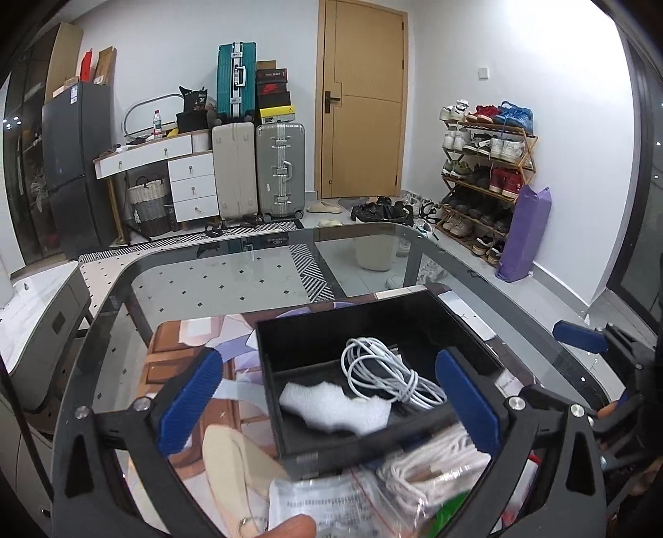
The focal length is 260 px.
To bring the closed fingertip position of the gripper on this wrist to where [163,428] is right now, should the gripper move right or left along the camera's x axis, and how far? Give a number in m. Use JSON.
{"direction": "left", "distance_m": 0.049}

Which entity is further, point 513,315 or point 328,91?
point 328,91

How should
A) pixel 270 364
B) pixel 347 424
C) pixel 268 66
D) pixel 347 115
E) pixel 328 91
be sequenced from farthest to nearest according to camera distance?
1. pixel 347 115
2. pixel 328 91
3. pixel 268 66
4. pixel 270 364
5. pixel 347 424

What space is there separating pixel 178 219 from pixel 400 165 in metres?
2.196

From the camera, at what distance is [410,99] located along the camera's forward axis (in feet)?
6.753

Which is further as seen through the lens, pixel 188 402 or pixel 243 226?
pixel 243 226

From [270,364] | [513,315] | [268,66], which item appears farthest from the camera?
[268,66]

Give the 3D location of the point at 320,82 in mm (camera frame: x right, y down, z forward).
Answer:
(-94, -1719, 1790)

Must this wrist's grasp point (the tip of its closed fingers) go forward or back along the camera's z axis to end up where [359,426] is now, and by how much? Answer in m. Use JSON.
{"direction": "forward", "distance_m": 0.041}

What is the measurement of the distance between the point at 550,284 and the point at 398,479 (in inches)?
66.01

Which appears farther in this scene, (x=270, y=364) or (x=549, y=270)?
(x=549, y=270)

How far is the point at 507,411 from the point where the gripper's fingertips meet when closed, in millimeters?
93

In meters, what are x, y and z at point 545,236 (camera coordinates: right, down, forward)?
(1.335, -0.240, 1.146)

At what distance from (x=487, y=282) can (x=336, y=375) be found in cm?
34.9

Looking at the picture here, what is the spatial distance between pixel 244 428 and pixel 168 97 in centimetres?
230.8

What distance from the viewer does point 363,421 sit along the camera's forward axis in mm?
174

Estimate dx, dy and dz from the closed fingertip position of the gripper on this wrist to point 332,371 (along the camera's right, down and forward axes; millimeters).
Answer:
(2, 61, 112)

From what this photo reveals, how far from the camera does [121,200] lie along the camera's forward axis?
61.00 inches

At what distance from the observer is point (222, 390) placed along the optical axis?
0.718 feet

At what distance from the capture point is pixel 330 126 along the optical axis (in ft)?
6.735

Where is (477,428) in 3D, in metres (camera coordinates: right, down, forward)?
(0.050, 0.052, 0.064)

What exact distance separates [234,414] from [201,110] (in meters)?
1.899

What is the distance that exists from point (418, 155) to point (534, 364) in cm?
245.5

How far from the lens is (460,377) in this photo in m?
0.085

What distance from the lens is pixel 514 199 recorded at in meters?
1.125

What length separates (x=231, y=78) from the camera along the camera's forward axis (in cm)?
124.8

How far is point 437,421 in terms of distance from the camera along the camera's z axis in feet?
0.518
